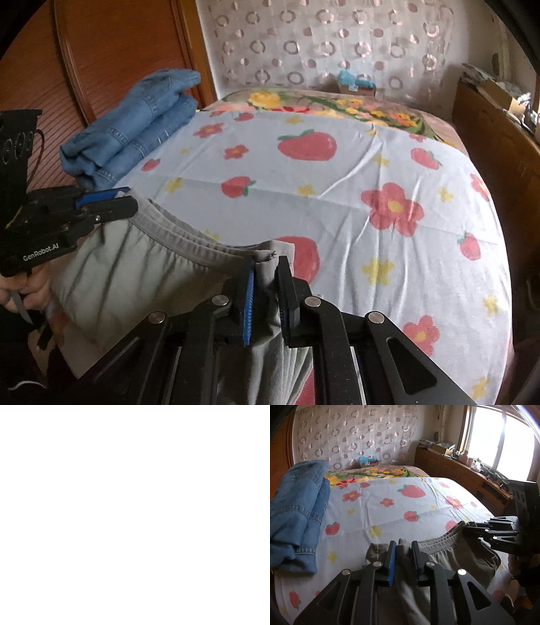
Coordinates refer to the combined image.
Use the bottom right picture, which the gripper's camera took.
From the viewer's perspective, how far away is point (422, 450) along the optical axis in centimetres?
172.4

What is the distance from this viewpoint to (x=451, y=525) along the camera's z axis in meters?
0.222

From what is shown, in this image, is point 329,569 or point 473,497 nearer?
point 329,569

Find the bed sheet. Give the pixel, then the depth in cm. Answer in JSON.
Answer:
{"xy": [405, 499], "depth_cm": 26.6}

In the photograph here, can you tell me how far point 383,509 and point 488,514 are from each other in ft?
1.210

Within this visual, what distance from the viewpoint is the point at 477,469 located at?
106.1cm

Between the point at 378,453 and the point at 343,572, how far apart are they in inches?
79.73

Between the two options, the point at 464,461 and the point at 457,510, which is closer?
the point at 457,510

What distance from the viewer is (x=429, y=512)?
243mm

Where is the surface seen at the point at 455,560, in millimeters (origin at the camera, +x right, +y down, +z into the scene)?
(86, 72, 149)

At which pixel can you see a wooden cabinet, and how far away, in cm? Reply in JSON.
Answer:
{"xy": [455, 472], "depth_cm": 128.0}

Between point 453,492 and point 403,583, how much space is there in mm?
355

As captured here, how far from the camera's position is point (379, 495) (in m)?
0.266

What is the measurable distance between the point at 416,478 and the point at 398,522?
0.240m

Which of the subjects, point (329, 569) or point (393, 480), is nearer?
point (329, 569)

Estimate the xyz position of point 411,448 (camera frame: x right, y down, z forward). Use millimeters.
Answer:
(138, -1401, 1783)

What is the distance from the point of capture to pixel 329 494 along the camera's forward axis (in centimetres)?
22.2

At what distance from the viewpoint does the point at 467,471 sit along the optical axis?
1.102 metres

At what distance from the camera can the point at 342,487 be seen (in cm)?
27.7
